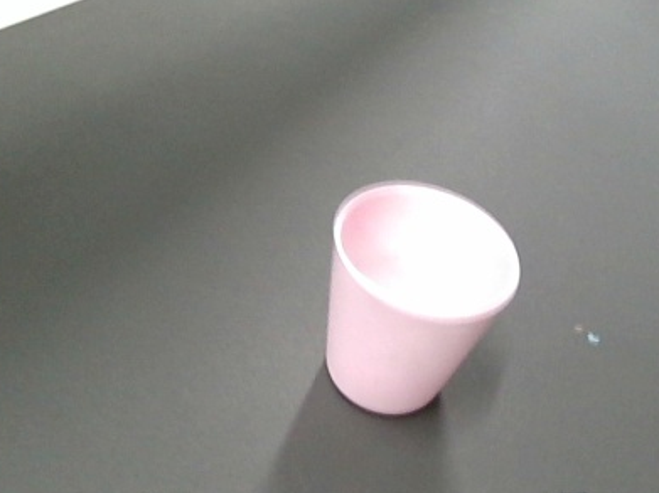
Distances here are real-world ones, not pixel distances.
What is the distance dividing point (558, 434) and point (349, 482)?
0.108 m

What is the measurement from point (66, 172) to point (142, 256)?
0.077 metres

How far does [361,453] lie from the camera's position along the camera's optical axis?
27.8cm

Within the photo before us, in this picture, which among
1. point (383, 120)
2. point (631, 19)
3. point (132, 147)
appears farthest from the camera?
point (631, 19)

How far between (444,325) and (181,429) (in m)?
0.120

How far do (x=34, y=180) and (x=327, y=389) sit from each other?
0.197 meters

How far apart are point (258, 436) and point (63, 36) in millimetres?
342

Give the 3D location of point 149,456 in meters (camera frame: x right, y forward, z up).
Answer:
(-0.071, 0.263, -0.084)

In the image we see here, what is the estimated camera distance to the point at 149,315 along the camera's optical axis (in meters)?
0.316

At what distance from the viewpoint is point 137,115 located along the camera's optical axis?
0.432m

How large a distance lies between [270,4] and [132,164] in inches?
10.17

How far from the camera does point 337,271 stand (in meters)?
0.254

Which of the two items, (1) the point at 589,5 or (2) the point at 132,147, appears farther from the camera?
(1) the point at 589,5

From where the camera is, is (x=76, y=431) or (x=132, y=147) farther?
(x=132, y=147)

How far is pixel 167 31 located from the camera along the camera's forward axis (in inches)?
20.37

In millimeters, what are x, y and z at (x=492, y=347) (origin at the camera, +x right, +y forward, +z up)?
(87, 337, -54)

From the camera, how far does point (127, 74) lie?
46.4 cm

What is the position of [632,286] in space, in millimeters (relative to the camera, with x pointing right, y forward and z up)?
(193, 396, -25)

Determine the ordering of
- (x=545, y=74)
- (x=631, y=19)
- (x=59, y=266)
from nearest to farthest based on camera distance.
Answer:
(x=59, y=266), (x=545, y=74), (x=631, y=19)

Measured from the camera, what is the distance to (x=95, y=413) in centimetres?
27.4

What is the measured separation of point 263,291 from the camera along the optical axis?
33.9cm

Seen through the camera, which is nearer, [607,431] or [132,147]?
[607,431]

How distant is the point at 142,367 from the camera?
293mm
